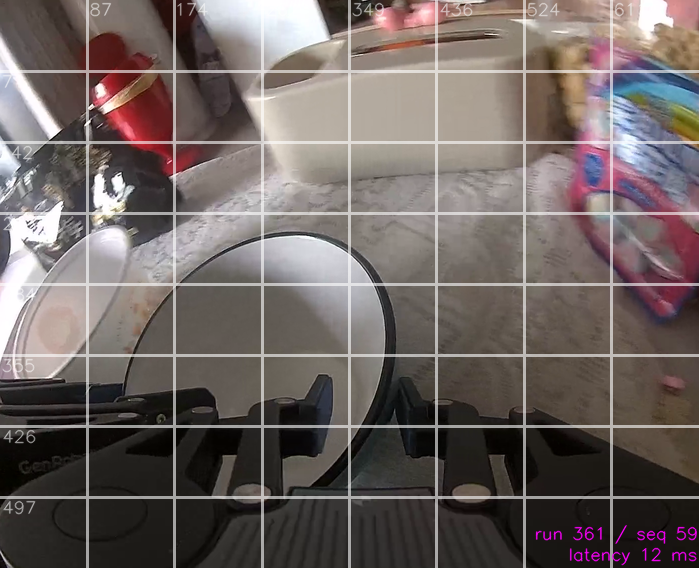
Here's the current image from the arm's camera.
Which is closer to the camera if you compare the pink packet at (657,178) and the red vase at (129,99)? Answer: the pink packet
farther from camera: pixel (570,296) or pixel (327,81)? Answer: pixel (327,81)
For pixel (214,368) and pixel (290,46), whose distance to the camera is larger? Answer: pixel (290,46)
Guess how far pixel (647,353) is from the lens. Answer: approx. 15.5 cm
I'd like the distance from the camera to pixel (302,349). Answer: approx. 16.0 cm
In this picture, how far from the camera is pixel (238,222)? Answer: approx. 33.3 cm
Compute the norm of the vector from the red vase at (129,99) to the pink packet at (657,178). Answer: approx. 141.9 cm
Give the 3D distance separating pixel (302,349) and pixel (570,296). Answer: approx. 15.5 cm
